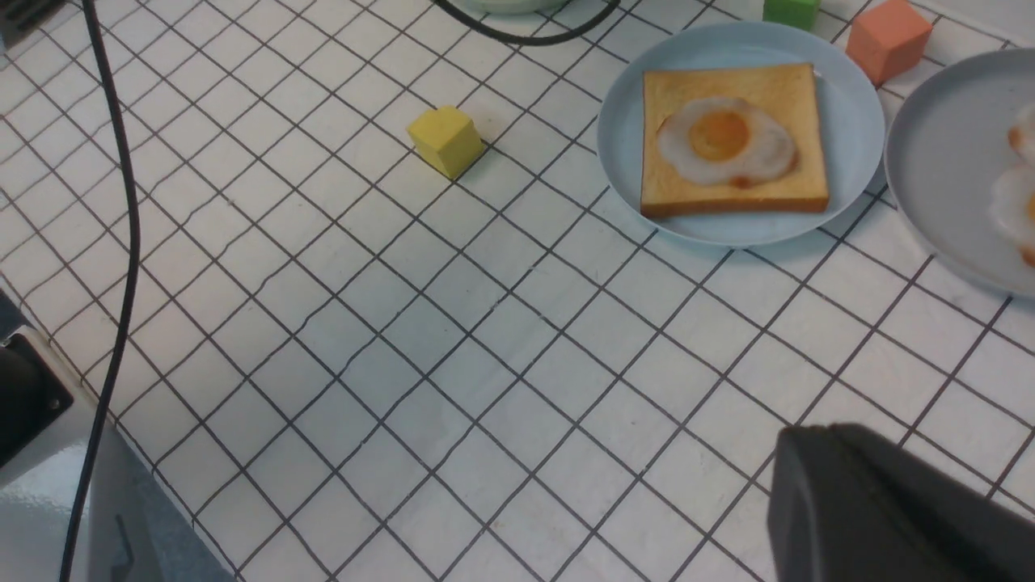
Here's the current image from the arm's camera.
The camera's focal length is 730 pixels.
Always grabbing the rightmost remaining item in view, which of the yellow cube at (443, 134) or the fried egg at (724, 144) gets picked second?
the yellow cube
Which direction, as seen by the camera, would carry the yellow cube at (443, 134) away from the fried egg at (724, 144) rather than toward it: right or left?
left
